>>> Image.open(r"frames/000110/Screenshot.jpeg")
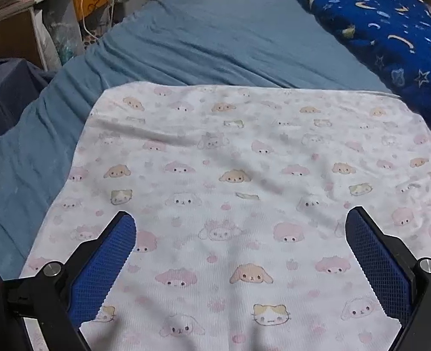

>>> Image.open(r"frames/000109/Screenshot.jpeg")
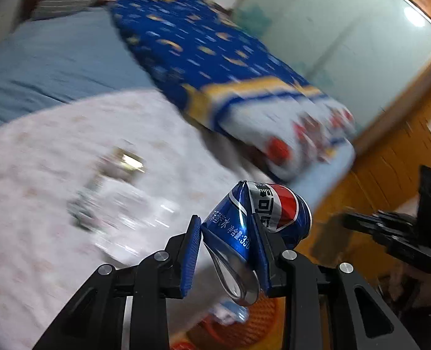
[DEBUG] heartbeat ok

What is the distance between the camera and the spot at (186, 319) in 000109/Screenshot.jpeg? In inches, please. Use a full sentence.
The range from the camera to the spot at (186, 319) in 000109/Screenshot.jpeg is 8.3 inches.

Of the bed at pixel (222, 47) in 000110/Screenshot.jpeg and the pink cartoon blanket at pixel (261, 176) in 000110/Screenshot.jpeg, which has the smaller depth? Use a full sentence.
Between the bed at pixel (222, 47) in 000110/Screenshot.jpeg and the pink cartoon blanket at pixel (261, 176) in 000110/Screenshot.jpeg, the one more in the foreground is the pink cartoon blanket.

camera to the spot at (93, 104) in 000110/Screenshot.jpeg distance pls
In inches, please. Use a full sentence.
The picture puts the spot at (93, 104) in 000110/Screenshot.jpeg at a depth of 16.6 inches.

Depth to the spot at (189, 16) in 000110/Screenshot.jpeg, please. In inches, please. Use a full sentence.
In camera coordinates, the spot at (189, 16) in 000110/Screenshot.jpeg has a depth of 33.1 inches.

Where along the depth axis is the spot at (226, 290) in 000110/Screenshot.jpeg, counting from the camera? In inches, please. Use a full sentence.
Relative to the camera, the spot at (226, 290) in 000110/Screenshot.jpeg sits at a depth of 8.2 inches.

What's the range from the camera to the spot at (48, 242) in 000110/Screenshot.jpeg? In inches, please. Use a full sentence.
The spot at (48, 242) in 000110/Screenshot.jpeg is at a depth of 9.9 inches.

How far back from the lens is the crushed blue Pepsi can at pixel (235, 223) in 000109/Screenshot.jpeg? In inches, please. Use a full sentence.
From the lens, the crushed blue Pepsi can at pixel (235, 223) in 000109/Screenshot.jpeg is about 4.3 inches away.

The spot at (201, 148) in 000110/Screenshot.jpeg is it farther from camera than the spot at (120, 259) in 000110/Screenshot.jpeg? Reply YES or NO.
YES

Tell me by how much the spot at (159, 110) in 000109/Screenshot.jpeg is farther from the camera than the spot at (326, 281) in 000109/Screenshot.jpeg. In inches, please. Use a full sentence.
Measured from the camera, the spot at (159, 110) in 000109/Screenshot.jpeg sits behind the spot at (326, 281) in 000109/Screenshot.jpeg by 15.4 inches.

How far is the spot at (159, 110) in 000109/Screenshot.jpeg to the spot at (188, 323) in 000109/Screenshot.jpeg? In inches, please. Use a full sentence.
The distance of the spot at (159, 110) in 000109/Screenshot.jpeg from the spot at (188, 323) in 000109/Screenshot.jpeg is about 18.2 inches.

